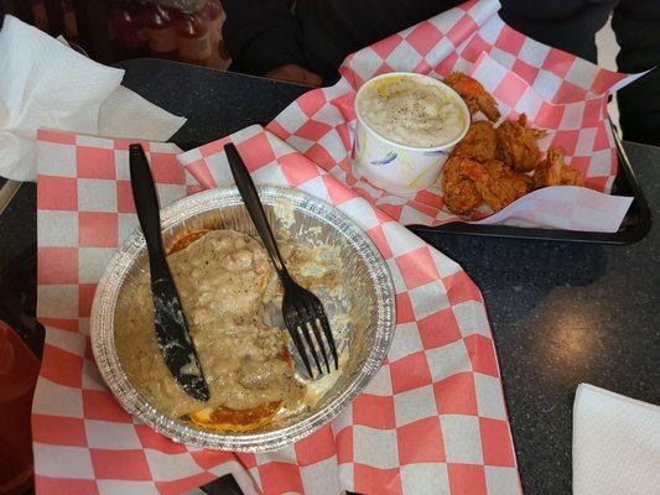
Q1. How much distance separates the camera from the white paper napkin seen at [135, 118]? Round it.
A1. 73 cm

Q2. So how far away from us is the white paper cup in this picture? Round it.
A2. 70 cm

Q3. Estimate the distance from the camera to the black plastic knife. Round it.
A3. 57 cm

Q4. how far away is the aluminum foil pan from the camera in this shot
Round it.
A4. 62 cm

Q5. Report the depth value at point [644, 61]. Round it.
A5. 91 cm

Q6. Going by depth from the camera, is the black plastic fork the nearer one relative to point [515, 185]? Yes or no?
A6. yes

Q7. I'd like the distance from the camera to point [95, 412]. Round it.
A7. 55 cm

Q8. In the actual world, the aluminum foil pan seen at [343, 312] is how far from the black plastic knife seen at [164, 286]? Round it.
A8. 13 cm

